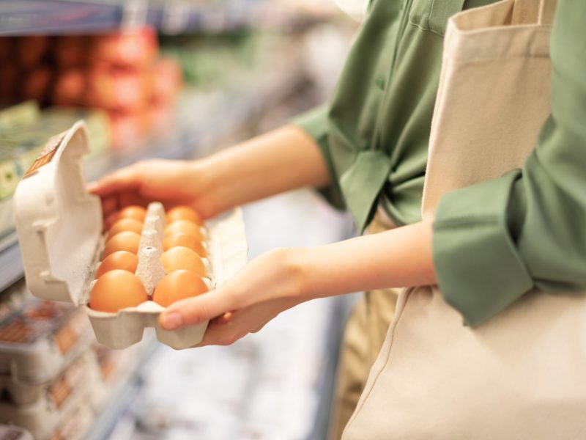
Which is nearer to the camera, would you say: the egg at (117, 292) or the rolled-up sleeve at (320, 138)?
the egg

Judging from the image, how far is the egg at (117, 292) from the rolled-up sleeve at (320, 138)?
around 328 mm

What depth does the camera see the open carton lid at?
around 627 mm

